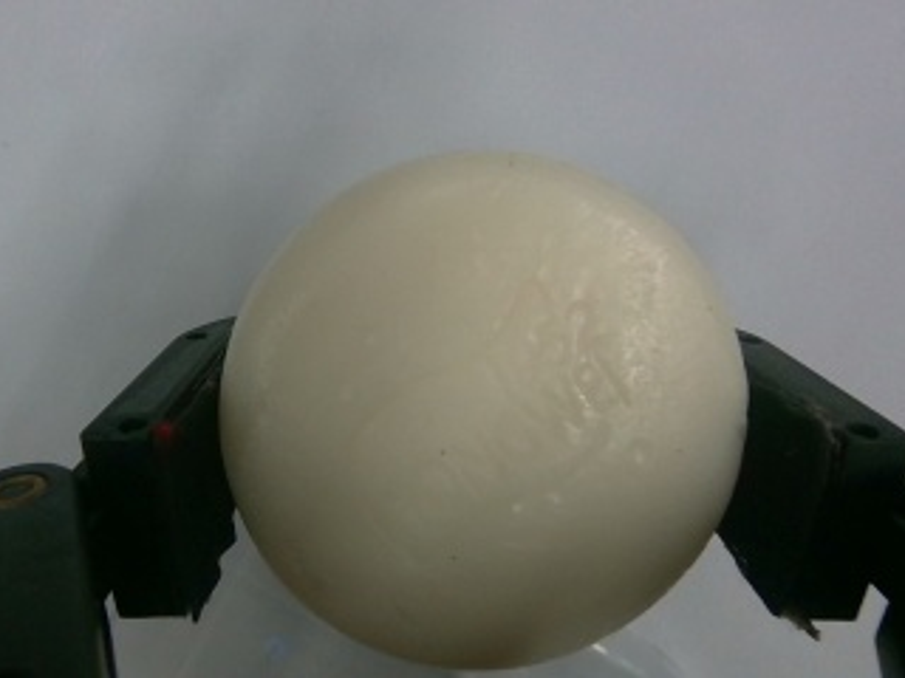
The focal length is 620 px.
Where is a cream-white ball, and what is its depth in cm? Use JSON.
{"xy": [487, 388], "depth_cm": 6.7}
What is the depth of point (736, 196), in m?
0.131
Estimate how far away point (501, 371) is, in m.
0.067
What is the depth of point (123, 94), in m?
0.138
